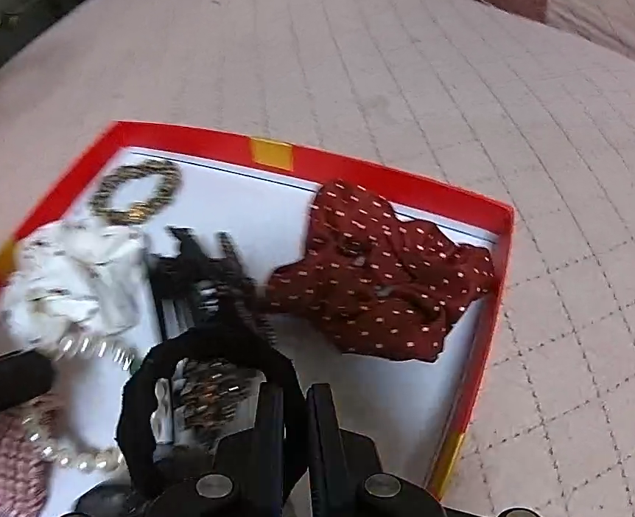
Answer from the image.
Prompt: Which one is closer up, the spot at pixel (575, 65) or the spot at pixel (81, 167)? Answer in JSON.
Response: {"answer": "spot at pixel (81, 167)"}

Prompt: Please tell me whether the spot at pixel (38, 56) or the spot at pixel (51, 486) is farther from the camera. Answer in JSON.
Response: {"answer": "spot at pixel (38, 56)"}

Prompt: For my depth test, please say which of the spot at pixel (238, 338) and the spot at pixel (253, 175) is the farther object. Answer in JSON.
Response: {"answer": "spot at pixel (253, 175)"}

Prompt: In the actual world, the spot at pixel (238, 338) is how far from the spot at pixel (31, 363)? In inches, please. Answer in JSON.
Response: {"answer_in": 3.8}

